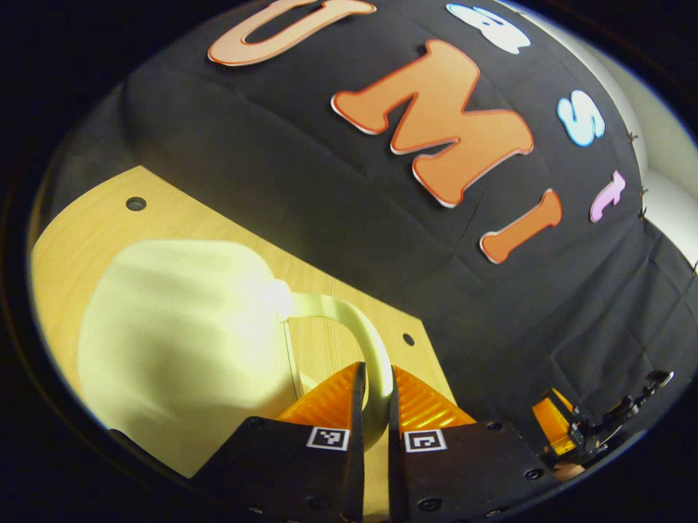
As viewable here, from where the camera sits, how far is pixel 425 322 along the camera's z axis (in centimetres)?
80.9

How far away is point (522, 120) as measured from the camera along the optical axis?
0.966ft

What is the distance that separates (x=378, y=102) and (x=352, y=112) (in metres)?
0.05

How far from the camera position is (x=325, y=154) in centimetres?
42.0

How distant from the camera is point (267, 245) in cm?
58.7

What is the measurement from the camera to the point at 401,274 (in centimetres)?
65.3

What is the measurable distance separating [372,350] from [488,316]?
0.71 meters

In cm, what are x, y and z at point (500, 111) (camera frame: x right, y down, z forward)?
(29.7, -36.1, 29.9)

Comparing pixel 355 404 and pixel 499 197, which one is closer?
pixel 355 404

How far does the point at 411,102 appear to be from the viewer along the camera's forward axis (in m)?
0.33

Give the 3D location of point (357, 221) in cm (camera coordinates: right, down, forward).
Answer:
(1.9, -10.7, 54.4)

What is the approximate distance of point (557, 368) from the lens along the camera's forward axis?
0.44 meters

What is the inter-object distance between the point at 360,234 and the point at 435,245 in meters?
0.20

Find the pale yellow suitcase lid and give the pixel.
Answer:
(175,341)

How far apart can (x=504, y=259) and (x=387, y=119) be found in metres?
0.50

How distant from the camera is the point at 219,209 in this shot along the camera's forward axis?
51.0 centimetres

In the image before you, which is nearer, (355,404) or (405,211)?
(355,404)

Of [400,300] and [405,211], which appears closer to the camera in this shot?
[405,211]
